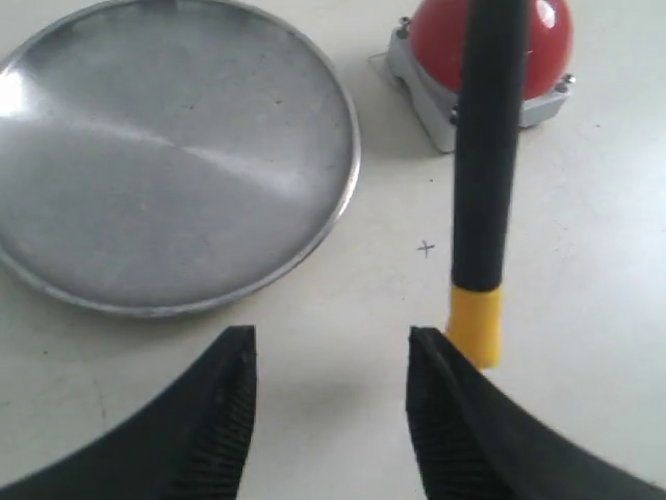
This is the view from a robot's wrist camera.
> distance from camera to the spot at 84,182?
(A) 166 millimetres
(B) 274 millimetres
(B) 274 millimetres
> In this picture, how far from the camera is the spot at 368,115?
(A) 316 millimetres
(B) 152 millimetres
(A) 316 millimetres
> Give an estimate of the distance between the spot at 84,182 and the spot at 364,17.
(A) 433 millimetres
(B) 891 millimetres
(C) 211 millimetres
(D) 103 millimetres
(C) 211 millimetres
